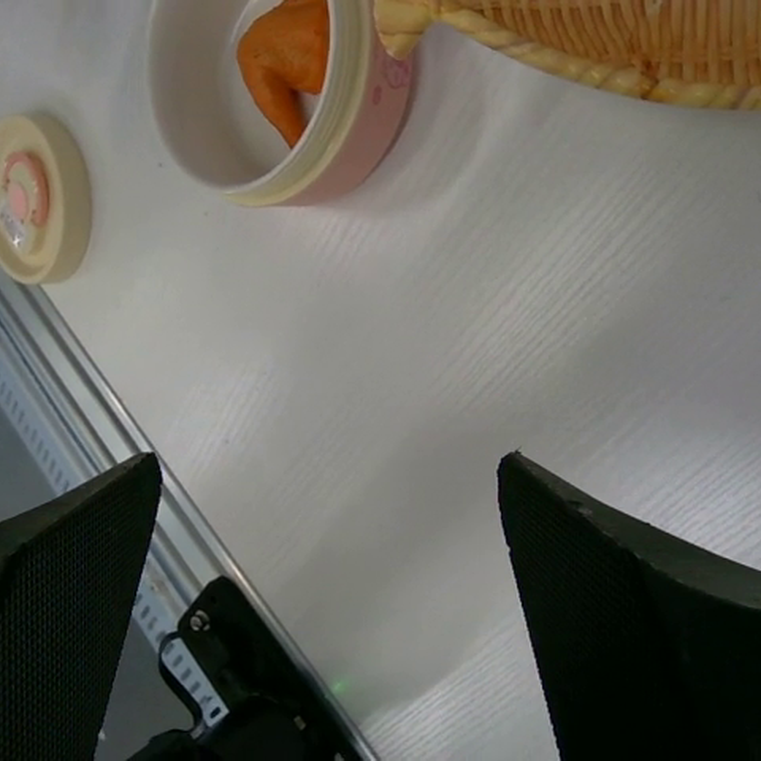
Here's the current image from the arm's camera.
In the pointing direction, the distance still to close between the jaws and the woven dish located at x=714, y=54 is 11.6 cm.
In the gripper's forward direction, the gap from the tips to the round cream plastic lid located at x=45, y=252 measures 27.3 cm.
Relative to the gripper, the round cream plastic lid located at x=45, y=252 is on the left.
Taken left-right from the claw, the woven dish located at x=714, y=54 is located 11.8 cm right.
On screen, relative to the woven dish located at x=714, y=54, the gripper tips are lower.
